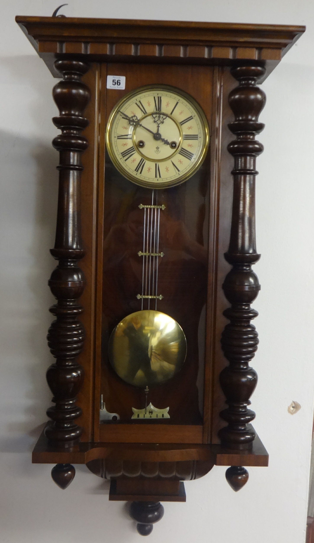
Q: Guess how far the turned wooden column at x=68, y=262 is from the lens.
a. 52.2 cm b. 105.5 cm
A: b. 105.5 cm
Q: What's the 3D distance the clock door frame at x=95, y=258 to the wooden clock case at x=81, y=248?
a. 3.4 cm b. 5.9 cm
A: a. 3.4 cm
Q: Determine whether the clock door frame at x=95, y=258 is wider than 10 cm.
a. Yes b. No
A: a. Yes
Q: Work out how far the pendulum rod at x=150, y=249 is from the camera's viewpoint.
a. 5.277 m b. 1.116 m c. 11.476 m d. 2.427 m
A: b. 1.116 m
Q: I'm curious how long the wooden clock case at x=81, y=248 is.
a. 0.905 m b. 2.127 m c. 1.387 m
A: a. 0.905 m
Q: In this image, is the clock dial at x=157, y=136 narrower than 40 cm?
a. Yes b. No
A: a. Yes
